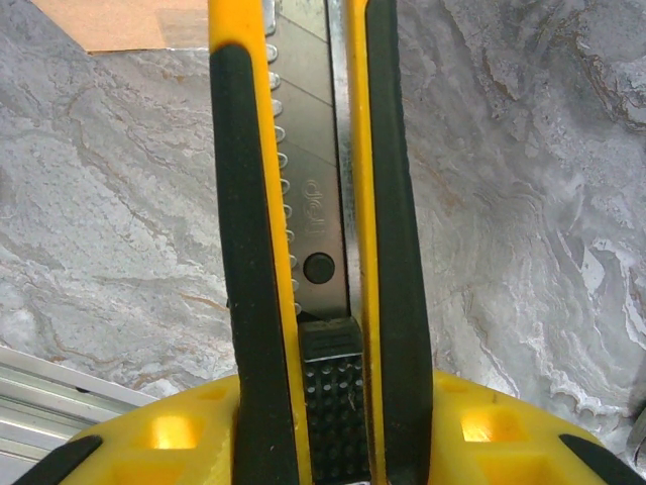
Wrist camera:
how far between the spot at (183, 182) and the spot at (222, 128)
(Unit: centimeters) 16.0 centimeters
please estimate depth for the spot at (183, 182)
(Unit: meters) 0.218 meters
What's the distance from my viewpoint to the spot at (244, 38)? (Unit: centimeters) 6.8 centimeters
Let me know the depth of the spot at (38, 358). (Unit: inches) 8.4 inches
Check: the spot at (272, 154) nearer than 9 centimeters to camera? yes
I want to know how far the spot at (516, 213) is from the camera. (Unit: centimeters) 27.2 centimeters
